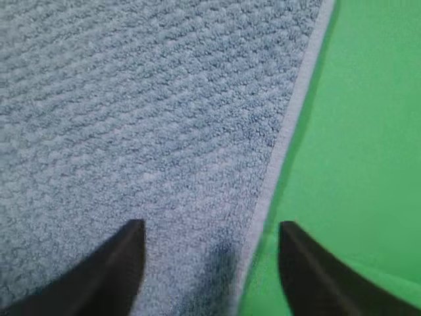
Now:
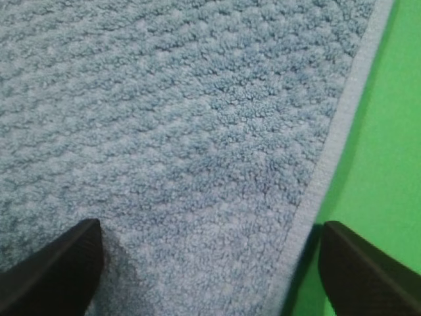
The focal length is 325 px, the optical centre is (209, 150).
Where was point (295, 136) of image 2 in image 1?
[268, 97]
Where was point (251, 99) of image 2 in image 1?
[236, 72]
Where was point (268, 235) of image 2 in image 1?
[253, 168]
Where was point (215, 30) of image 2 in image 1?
[208, 22]
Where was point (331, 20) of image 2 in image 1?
[291, 10]
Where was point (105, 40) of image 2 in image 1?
[129, 34]
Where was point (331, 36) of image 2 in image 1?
[292, 22]
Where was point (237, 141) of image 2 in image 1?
[227, 103]
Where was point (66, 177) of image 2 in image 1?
[110, 135]
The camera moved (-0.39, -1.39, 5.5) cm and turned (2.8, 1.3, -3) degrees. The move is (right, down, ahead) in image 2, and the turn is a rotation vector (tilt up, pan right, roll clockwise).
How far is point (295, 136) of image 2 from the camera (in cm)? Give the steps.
Same point in image 1: (268, 97)
Lens distortion: small
Corrected for the turn = (268, 97) rotated by (-2.8, -1.3, 3) degrees = (262, 116)
Shift in x = 262 - 295 = -33 px
Pixels from centre = 262 - 209 = 53 px
Depth = (focal length × move right - pixels from centre × move ahead) / shift = (325 × (-0.39) - 53 × 5.5) / (-33) = (-126.75 - 291.5) / (-33) = -418.25 / (-33) = 12.7 cm
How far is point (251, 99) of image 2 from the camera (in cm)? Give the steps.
Same point in image 1: (236, 72)
Lens distortion: small
Corrected for the turn = (236, 72) rotated by (-2.8, -1.3, 3) degrees = (232, 90)
Shift in x = 232 - 251 = -19 px
Pixels from centre = 232 - 209 = 23 px
Depth = (focal length × move right - pixels from centre × move ahead) / shift = (325 × (-0.39) - 23 × 5.5) / (-19) = (-126.75 - 126.5) / (-19) = -253.25 / (-19) = 13.3 cm
